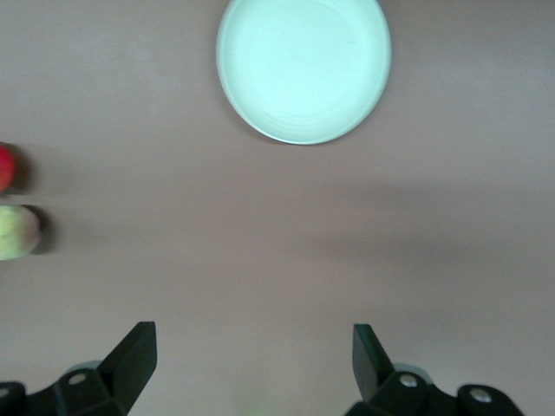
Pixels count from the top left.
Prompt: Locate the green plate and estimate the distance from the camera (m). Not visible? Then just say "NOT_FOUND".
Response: [303, 68], 0.468 metres

